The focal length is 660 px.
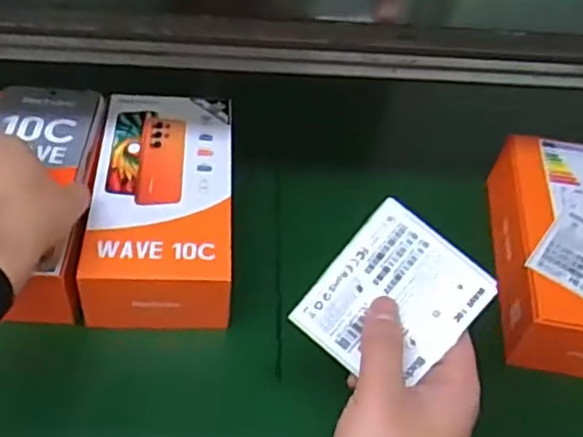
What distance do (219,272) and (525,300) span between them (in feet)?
0.688

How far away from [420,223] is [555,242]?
0.583ft

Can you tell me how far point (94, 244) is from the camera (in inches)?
17.01

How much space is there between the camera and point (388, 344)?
0.325m

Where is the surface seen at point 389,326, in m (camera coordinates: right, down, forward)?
(0.049, 0.054, 0.333)

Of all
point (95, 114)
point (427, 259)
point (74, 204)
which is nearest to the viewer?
point (427, 259)

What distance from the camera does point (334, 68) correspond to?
2.178ft

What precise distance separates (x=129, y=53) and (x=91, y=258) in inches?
11.80

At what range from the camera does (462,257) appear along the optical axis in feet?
1.130

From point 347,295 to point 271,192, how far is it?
0.225 m

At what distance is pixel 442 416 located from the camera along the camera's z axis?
314mm

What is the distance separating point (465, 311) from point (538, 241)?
0.166 metres

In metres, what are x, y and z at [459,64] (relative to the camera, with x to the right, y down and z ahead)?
(0.182, -0.167, 0.727)

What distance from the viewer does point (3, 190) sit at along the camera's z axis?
353 mm

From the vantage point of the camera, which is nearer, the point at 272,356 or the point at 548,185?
the point at 272,356

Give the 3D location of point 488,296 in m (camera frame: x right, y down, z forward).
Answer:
(0.098, 0.039, 0.336)

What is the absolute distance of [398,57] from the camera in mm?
718

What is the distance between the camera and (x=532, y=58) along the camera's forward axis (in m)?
0.761

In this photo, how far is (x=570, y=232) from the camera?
0.488 m

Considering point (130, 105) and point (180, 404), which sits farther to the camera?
point (130, 105)

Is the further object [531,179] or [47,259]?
[531,179]

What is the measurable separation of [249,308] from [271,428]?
82mm

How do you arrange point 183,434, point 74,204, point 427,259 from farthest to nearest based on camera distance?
1. point 183,434
2. point 74,204
3. point 427,259
